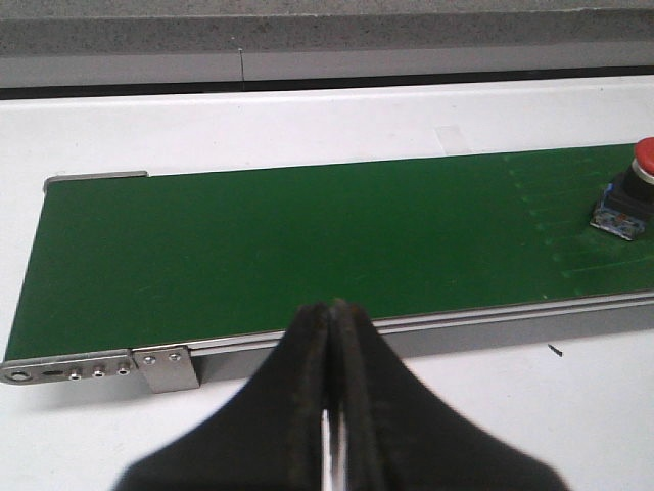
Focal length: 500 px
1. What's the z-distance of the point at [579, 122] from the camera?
Looks like 58.6 centimeters.
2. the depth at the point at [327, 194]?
Roughly 40.7 centimeters from the viewpoint.
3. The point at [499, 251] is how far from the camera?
Looks like 38.0 centimeters.
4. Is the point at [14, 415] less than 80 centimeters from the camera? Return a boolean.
True
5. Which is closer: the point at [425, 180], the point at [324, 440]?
The point at [324, 440] is closer.
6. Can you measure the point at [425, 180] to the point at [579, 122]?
Roughly 27.7 centimeters in a straight line.
